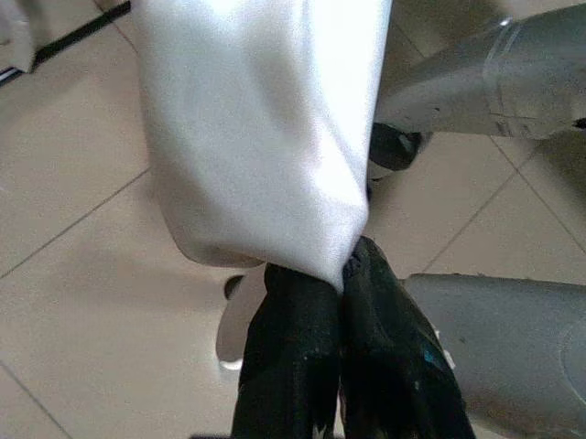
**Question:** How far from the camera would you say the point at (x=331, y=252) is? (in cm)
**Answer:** 7.1 centimeters

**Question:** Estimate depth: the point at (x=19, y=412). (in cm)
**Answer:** 63.3 centimeters

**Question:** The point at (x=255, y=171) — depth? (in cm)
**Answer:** 7.3 centimeters

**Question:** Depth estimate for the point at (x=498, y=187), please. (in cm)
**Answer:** 97.2 centimeters

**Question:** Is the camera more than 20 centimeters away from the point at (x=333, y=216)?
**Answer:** no

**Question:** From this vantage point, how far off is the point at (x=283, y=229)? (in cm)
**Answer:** 7.2 centimeters

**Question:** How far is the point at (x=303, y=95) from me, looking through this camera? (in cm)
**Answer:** 7.6 centimeters

